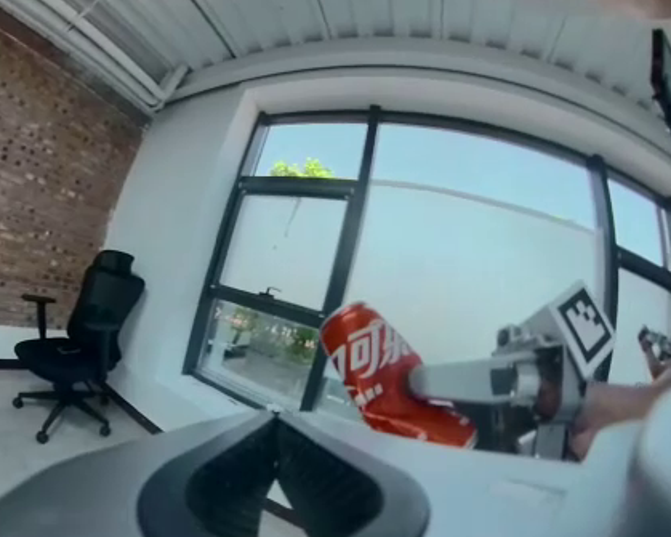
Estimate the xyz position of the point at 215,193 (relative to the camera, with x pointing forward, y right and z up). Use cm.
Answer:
(142.4, -75.9, 51.5)

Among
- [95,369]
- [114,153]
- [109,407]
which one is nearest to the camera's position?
[95,369]

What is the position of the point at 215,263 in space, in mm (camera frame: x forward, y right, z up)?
(1466, -787, 44)

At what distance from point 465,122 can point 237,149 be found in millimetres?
1546

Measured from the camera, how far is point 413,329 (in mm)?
1263

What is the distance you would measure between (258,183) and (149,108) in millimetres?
1354

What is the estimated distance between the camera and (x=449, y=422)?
6.17 inches

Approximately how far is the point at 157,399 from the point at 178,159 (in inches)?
67.06

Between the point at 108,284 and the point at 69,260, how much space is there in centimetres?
62.2

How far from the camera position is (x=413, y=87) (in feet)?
4.40

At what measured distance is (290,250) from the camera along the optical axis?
145.4 cm

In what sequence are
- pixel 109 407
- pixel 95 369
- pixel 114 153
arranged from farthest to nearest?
1. pixel 114 153
2. pixel 109 407
3. pixel 95 369

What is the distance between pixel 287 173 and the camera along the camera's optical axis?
162.0 centimetres

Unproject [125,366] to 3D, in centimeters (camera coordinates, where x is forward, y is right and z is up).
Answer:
(115.5, -140.1, -66.2)

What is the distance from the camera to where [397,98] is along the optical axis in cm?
145.8

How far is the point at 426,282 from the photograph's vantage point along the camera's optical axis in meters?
1.31

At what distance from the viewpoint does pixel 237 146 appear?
61.38 inches

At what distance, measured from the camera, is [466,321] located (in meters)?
1.23

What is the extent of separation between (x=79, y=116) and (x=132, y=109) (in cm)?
50.8

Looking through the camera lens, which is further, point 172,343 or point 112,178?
point 112,178

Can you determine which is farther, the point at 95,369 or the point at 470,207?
the point at 470,207

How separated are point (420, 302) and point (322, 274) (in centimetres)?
54.8

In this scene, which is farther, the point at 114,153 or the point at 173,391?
the point at 114,153
